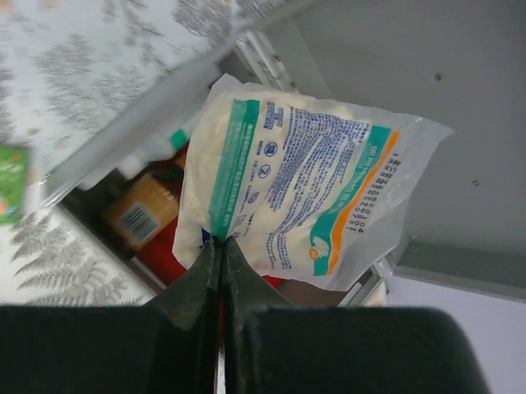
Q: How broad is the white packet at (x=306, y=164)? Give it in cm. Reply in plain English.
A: The white packet at (x=306, y=164) measures 9.1 centimeters across.
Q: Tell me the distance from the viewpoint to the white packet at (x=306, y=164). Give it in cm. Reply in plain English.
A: The z-distance from the camera to the white packet at (x=306, y=164) is 13.1 centimeters.
